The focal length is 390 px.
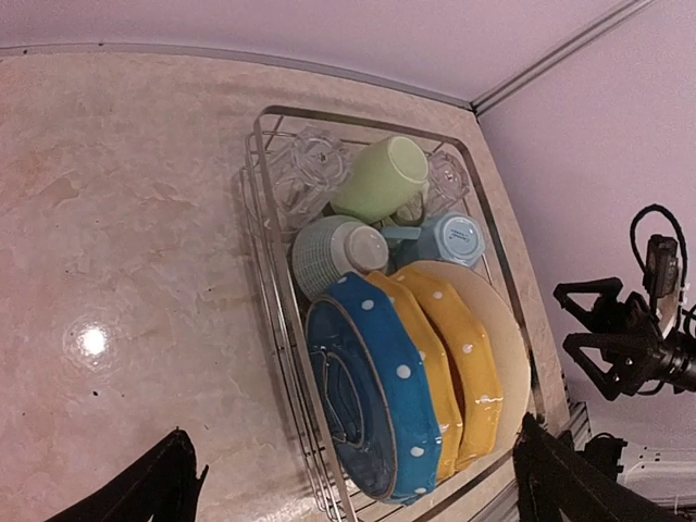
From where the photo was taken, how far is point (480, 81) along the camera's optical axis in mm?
755

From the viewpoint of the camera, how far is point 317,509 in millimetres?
342

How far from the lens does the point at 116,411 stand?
274 mm

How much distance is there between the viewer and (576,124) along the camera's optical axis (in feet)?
2.206

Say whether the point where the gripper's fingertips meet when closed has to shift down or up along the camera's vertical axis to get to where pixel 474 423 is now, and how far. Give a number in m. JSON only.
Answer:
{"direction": "down", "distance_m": 0.067}

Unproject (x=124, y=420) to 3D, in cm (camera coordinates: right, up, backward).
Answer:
(-19.5, -13.8, -27.5)

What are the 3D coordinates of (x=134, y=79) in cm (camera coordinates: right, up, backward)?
(-25.3, 21.4, -36.8)

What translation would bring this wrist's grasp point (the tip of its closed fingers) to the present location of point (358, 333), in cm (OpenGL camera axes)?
(0.4, 0.6, -14.3)

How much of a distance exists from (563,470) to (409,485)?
18.3 centimetres

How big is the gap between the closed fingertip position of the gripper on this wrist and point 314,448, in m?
0.310

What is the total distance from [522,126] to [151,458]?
0.903 meters

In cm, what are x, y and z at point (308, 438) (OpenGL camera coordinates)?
(-4.2, -18.2, -36.6)

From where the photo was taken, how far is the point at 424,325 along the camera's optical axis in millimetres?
248

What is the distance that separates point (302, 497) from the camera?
340 mm

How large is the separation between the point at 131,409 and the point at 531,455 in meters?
0.320

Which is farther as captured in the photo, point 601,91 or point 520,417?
point 601,91

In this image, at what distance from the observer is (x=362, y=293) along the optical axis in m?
0.256

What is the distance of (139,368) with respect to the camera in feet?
0.977

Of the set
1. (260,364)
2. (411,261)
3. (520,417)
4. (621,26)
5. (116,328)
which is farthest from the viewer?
(621,26)

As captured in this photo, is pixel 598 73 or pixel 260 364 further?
pixel 598 73

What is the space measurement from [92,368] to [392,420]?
0.835ft

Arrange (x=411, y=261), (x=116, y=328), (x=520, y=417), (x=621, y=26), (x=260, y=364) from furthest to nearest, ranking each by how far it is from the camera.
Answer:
1. (x=621, y=26)
2. (x=411, y=261)
3. (x=260, y=364)
4. (x=116, y=328)
5. (x=520, y=417)

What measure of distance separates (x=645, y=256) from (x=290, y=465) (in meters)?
0.712

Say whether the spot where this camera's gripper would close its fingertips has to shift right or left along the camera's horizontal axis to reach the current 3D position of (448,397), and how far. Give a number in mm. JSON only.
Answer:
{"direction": "right", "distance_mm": 62}

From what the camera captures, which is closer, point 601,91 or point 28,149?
point 28,149

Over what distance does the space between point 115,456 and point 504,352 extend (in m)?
0.331

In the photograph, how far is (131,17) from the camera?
1.170ft
